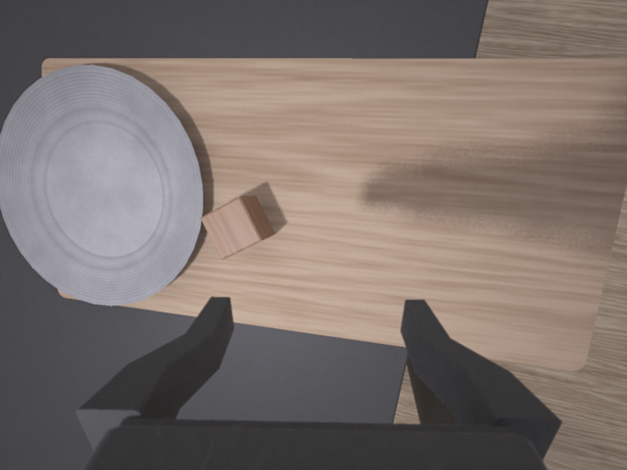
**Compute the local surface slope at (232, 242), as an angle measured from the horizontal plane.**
0°

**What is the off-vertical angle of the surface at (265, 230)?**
0°

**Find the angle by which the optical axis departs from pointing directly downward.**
13°

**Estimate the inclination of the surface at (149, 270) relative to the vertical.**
80°

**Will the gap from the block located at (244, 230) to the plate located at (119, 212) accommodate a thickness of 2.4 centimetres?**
nope

